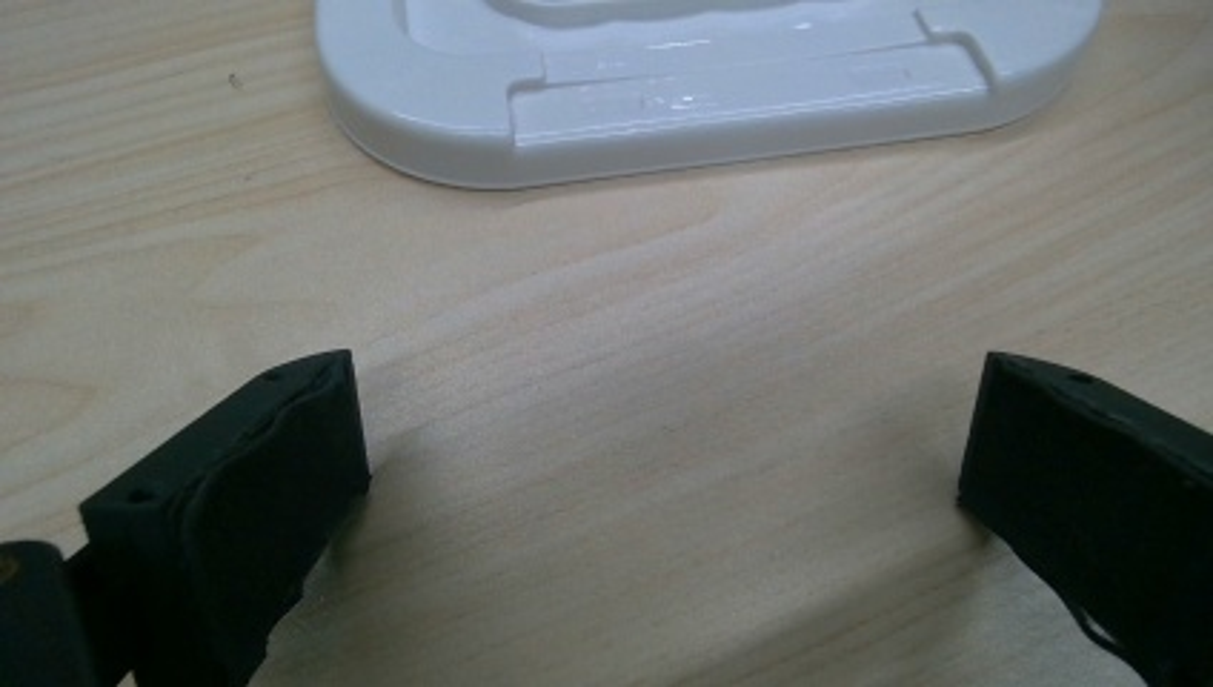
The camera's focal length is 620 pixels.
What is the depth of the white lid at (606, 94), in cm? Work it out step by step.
Actual size: about 14.6 cm
Opposite edges: (330, 94), (1057, 94)
Size in pixels = 1057 - 330 = 727 px
Depth = focal length * actual size / size in pixels = 620 * 14.6 / 727 = 12.5 cm
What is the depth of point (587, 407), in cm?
10.2
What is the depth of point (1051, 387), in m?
0.070
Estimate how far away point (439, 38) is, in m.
0.130
